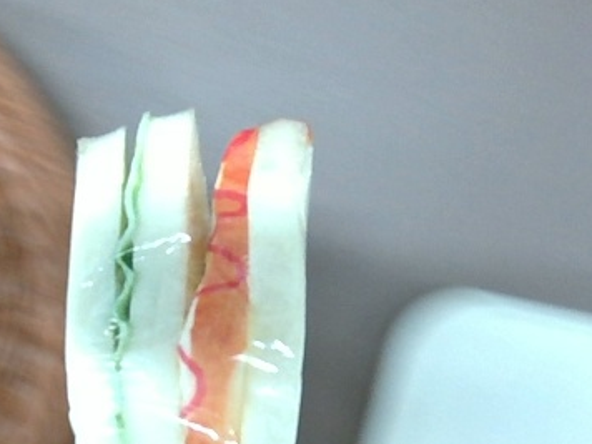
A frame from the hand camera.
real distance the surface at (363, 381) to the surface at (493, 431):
7 cm.
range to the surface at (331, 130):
29 cm.
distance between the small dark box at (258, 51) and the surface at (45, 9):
Can't see any small dark box.
